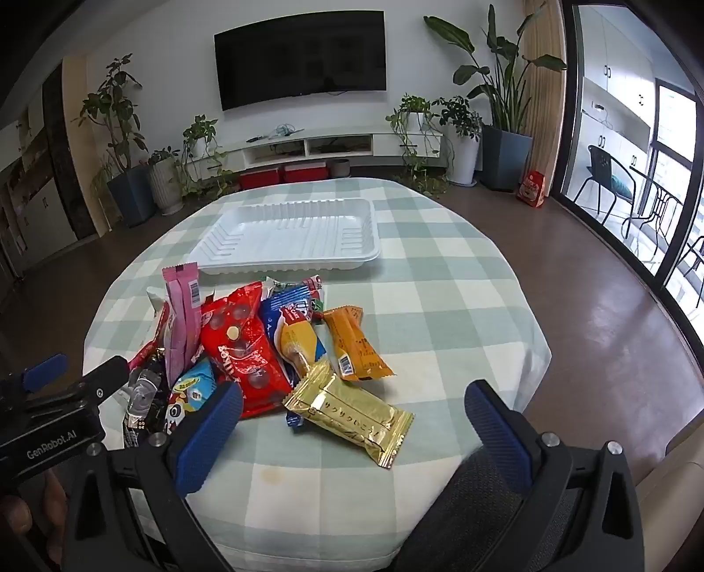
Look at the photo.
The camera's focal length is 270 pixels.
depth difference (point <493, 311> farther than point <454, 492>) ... 0.13 m
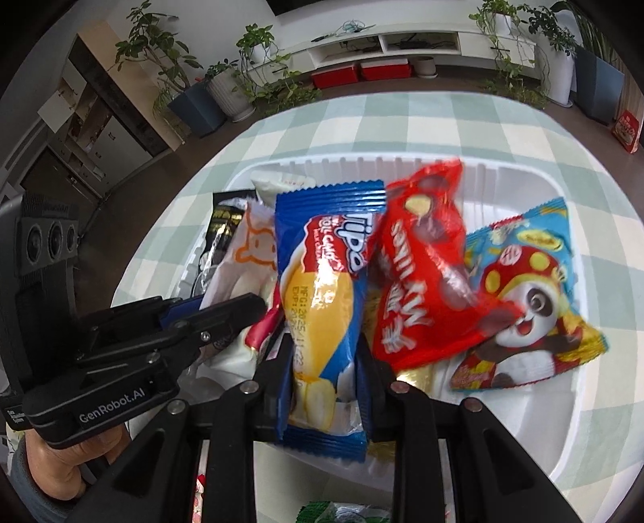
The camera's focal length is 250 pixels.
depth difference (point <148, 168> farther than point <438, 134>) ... 2.04 m
